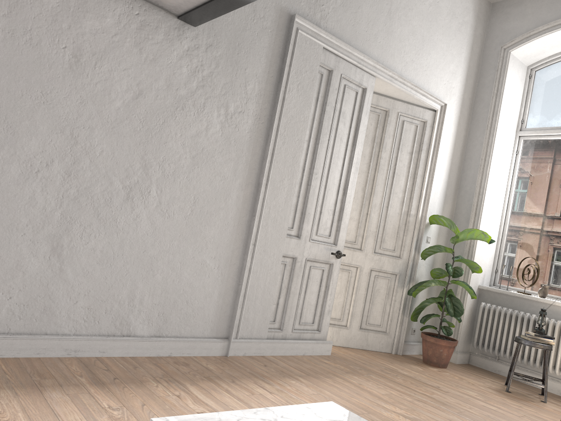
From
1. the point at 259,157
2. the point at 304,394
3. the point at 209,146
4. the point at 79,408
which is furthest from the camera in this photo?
the point at 259,157

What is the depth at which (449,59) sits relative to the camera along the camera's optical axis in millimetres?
5652

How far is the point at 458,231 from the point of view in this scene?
5.39 meters

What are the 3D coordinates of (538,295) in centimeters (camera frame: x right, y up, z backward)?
(285, -89, -535)

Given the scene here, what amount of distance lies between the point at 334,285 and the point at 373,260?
0.79 metres

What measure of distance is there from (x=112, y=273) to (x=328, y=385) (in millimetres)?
1824

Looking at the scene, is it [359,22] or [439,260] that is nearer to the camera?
[359,22]

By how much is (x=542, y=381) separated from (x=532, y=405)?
631mm

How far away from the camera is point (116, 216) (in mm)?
3360

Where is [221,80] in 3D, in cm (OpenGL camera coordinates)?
(-46, 104, -378)

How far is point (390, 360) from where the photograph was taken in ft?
16.6

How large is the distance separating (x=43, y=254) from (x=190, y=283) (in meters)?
1.10

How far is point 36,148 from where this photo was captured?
3006mm

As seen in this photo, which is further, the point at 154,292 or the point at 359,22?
the point at 359,22

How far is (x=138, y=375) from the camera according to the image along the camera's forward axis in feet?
10.2

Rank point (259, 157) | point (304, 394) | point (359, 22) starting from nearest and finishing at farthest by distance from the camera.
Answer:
point (304, 394) → point (259, 157) → point (359, 22)

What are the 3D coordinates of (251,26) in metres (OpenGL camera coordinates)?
(-0.23, 1.52, -3.91)

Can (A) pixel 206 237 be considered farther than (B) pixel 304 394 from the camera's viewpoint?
Yes

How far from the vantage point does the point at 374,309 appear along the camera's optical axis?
5.42m

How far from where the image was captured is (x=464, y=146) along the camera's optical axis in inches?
237

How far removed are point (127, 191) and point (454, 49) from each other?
4.27m

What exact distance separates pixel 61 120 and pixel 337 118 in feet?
8.27

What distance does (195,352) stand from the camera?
381 centimetres
